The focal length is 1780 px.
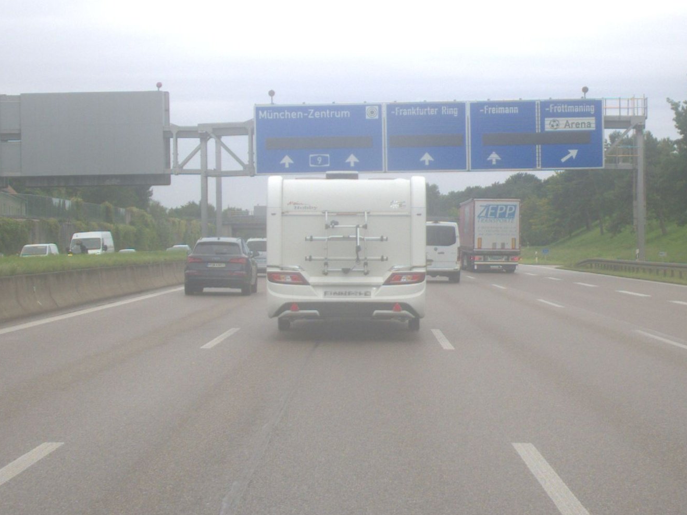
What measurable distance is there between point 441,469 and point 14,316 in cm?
2105

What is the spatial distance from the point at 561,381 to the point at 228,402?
14.5 feet

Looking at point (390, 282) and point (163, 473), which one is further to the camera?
point (390, 282)

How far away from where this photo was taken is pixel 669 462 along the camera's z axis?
12479 millimetres

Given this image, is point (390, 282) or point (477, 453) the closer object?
point (477, 453)

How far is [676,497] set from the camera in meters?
10.7

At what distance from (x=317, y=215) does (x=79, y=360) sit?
4.92 meters

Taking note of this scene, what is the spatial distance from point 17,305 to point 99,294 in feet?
29.6

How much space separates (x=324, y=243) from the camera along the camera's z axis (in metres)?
26.0

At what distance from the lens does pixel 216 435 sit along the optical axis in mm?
14141

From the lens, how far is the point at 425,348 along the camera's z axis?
25785 mm

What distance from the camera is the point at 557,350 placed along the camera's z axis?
2557cm

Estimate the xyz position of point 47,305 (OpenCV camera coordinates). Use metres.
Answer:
(-5.85, 0.96, 35.51)

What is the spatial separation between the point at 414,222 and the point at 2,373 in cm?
781

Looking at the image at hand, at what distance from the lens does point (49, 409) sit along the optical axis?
1614 centimetres

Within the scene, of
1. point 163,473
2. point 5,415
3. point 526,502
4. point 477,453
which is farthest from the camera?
point 5,415

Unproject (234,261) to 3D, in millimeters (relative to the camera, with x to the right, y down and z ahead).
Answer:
(-2950, 110, 48361)

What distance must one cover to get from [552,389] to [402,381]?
67.3 inches

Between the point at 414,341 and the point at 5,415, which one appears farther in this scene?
the point at 414,341

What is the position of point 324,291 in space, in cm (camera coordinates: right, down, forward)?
(-27, 50, 2590)

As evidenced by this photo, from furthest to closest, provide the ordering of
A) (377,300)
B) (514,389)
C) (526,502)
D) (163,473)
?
1. (377,300)
2. (514,389)
3. (163,473)
4. (526,502)

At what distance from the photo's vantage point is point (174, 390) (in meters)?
18.3

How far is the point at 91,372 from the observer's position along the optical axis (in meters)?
20.6
